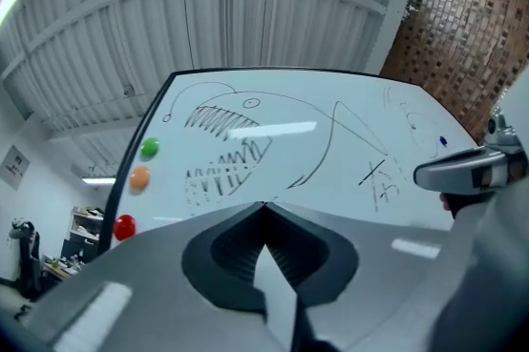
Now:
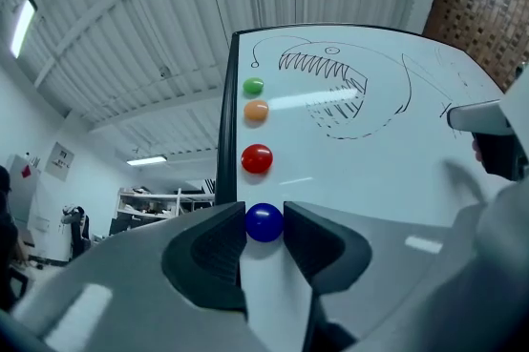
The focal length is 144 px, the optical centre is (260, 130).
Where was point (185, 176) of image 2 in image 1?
hidden
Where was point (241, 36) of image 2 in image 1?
[176, 78]
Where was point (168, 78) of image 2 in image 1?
[131, 97]
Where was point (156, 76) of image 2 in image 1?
[119, 93]
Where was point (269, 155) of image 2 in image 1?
[133, 228]
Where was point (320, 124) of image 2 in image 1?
[190, 200]
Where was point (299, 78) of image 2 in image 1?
[197, 139]
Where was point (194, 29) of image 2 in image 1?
[162, 51]
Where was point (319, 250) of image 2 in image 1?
on the gripper
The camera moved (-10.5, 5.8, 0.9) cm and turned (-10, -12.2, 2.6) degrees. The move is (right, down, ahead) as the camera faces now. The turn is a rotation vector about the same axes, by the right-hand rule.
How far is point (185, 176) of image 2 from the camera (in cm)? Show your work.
Same point in image 1: hidden, so can't triangulate
Depth ≈ 323.0 cm
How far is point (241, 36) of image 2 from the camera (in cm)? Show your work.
Same point in image 1: (176, 78)
Lens distortion: too large to triangulate
Depth ≈ 33.8 cm
